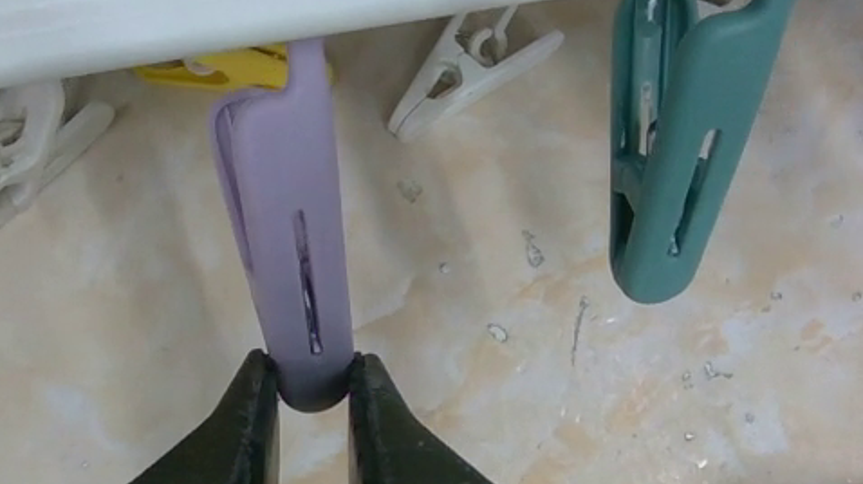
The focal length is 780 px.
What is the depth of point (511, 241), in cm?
21.8
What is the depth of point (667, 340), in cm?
21.2
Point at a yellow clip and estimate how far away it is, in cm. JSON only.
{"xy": [262, 69], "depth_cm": 12.4}
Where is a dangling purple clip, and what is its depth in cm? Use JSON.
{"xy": [273, 127], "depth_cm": 12.3}
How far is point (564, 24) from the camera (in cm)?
22.8
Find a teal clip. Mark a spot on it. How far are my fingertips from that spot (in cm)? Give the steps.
Where the fingertips would meet: pixel (316, 374), depth: about 14.9 cm
Teal clip: pixel (688, 65), depth: about 11.5 cm
Forward = object depth - fingertip depth = 11.5 - 14.9 = -3.4 cm
Right of the fingertips: about 5.5 cm
Down from the fingertips: about -5.0 cm
Distance = sqrt(forward^2 + right^2 + down^2) = sqrt((-3.4)^2 + 5.5^2 + (-5.0)^2) = 8.2 cm
